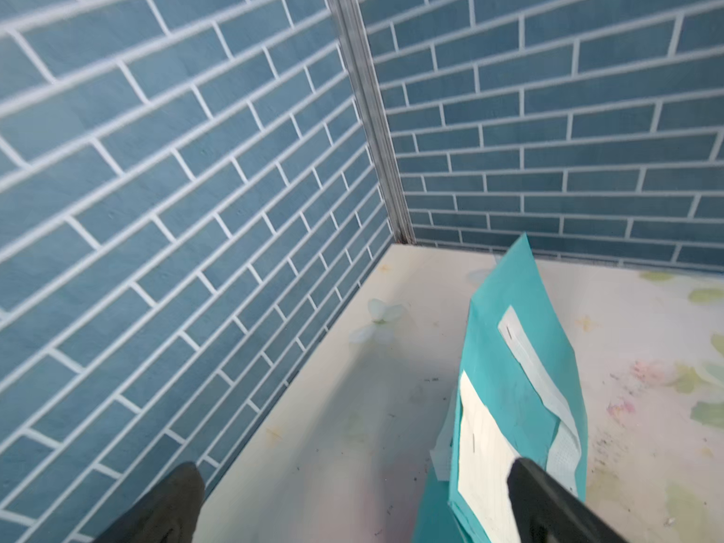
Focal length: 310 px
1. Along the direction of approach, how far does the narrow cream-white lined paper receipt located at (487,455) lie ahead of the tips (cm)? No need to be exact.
Estimated 6cm.
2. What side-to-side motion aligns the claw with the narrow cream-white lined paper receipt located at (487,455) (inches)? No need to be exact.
Maybe 3in to the right.
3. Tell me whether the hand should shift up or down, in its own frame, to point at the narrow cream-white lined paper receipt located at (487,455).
Shift down.
